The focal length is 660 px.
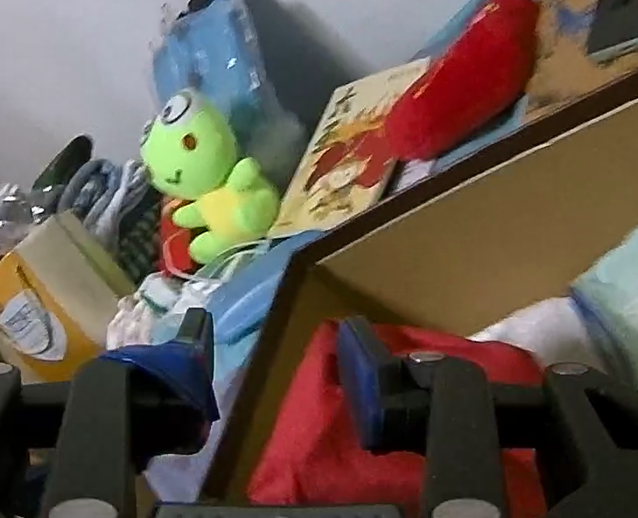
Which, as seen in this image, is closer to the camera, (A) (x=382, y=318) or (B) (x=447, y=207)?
(B) (x=447, y=207)

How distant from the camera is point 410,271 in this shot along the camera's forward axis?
332 millimetres

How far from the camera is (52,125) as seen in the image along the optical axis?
117.3 centimetres

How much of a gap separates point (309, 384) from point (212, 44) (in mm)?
572

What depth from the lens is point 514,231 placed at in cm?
29.5

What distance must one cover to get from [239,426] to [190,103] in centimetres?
42.0

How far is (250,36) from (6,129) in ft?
2.762

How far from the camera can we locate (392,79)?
0.636 metres

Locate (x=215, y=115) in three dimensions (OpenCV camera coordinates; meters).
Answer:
(-0.103, -0.144, 0.636)

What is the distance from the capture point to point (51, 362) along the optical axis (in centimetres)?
75.5

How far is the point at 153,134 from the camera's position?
2.143ft

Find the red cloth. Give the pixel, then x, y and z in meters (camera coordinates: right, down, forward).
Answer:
(324, 436), at (0.002, 0.056, 0.201)

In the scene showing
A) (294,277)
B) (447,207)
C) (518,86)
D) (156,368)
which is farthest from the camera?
(518,86)

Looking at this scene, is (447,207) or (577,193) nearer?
(577,193)

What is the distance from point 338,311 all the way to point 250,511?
28.6 centimetres

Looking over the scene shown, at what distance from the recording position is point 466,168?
0.953ft

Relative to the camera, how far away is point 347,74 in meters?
0.789

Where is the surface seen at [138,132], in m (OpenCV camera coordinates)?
(-0.309, -0.214, 1.072)
